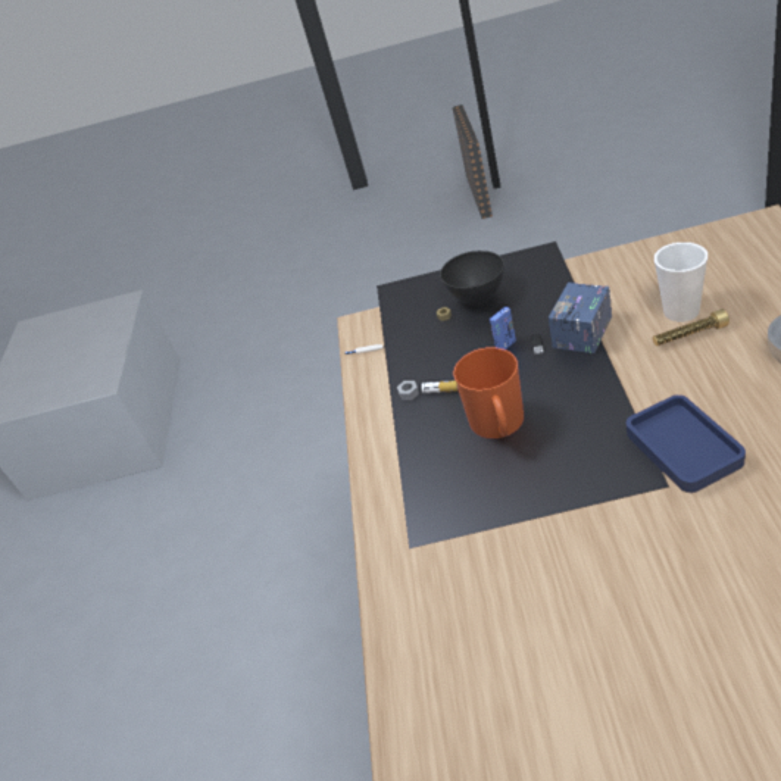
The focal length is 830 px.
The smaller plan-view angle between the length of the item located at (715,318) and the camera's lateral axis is 12 deg.
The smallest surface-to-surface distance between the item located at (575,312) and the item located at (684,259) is 6.6 centimetres.
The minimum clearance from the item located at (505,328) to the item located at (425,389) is 8.4 centimetres.
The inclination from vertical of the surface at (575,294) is 90 deg.
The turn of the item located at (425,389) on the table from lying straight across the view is 10 deg.
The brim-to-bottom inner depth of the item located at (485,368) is 8.2 centimetres.
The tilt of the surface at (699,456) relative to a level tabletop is 0 deg.
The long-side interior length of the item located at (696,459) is 11.8 centimetres.
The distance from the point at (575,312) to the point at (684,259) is 17.2 centimetres.
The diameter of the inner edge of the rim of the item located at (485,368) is 7.8 centimetres.
